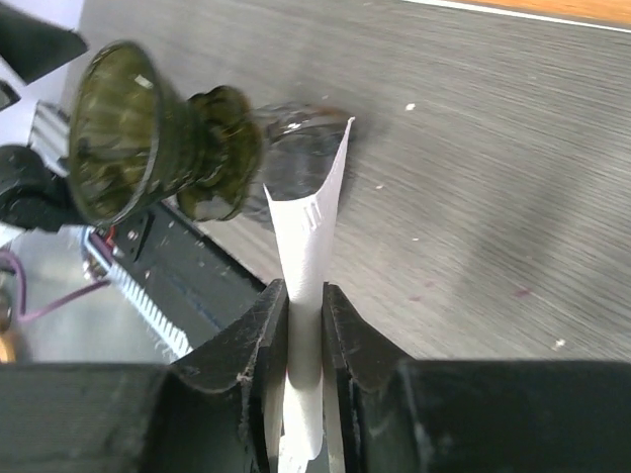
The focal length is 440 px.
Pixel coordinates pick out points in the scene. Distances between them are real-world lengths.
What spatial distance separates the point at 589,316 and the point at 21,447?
0.938ft

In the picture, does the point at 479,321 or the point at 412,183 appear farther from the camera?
the point at 412,183

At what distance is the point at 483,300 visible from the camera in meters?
0.287

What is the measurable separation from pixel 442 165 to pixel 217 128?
15.4 cm

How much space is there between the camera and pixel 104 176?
286mm

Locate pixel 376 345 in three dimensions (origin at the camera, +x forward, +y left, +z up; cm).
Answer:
(8.7, -1.2, -2.2)

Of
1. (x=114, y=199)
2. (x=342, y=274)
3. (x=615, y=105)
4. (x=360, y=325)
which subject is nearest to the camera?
(x=360, y=325)

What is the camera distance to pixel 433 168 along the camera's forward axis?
309mm

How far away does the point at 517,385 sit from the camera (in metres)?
0.032

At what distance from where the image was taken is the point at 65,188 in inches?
19.74

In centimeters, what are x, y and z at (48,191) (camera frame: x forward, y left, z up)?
(47.0, 29.1, 4.9)

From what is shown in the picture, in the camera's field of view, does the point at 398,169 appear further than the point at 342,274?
No

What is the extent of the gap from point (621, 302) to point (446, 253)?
4.07 inches

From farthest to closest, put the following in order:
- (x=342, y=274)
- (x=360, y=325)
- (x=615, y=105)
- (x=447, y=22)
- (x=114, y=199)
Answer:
(x=342, y=274) → (x=447, y=22) → (x=114, y=199) → (x=615, y=105) → (x=360, y=325)

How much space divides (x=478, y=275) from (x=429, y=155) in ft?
0.298

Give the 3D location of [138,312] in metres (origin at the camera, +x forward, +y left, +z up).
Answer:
(0.535, 0.219, -0.094)

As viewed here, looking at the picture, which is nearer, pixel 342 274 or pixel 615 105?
pixel 615 105

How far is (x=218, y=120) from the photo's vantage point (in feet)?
0.929

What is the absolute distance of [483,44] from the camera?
0.948ft

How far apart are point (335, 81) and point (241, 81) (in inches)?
4.54

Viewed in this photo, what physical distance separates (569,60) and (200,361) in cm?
28.1

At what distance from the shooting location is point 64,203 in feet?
1.617

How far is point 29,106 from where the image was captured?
0.733 meters
